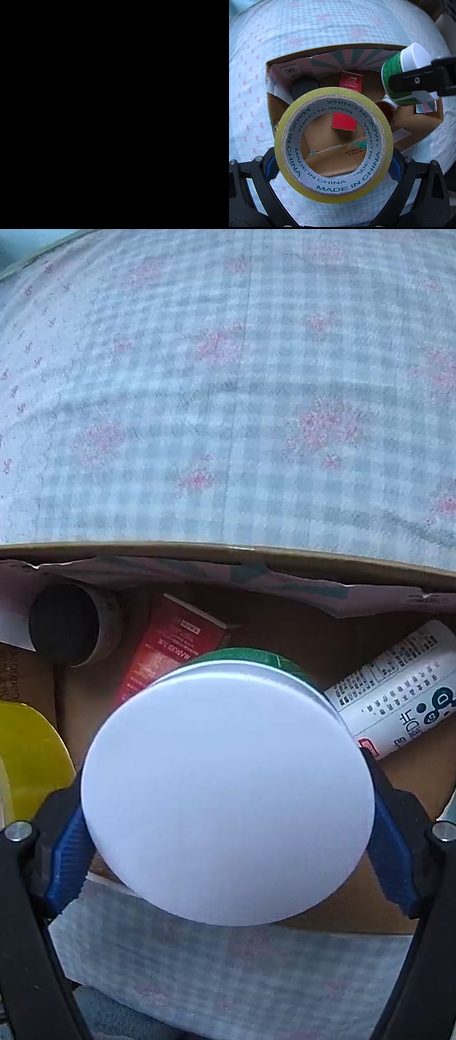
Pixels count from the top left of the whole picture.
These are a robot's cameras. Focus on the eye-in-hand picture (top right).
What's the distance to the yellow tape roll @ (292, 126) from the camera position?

About 79 mm

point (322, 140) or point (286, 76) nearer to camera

Point (286, 76)

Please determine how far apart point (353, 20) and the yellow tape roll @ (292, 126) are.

About 325 mm

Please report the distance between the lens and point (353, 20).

About 226 mm

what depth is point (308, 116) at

About 91 mm

